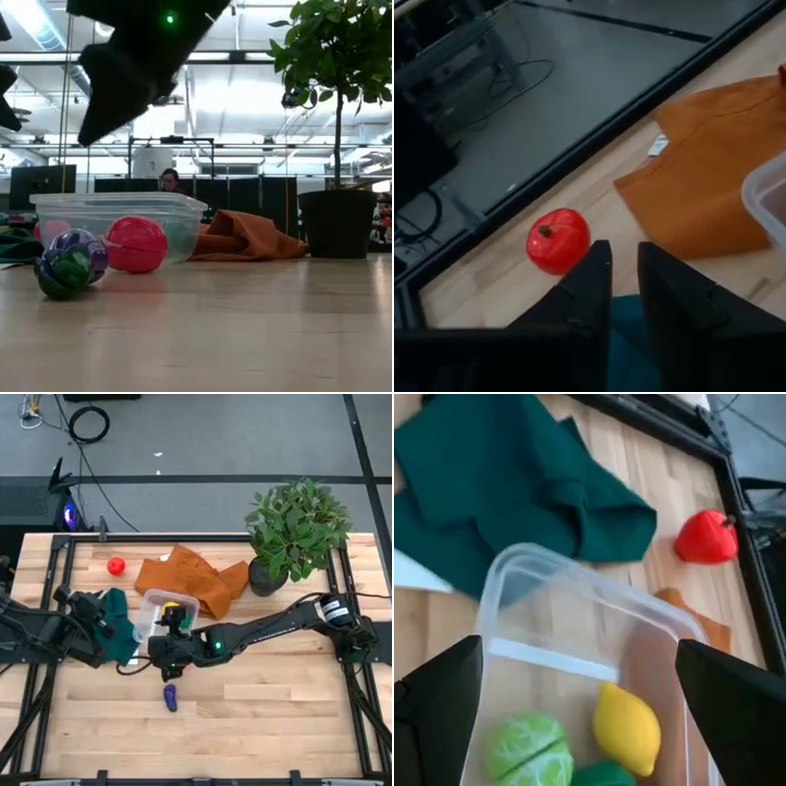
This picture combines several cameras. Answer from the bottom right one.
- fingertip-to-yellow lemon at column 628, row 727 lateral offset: Right by 4.3cm.
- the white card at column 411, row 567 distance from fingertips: 15.5cm.
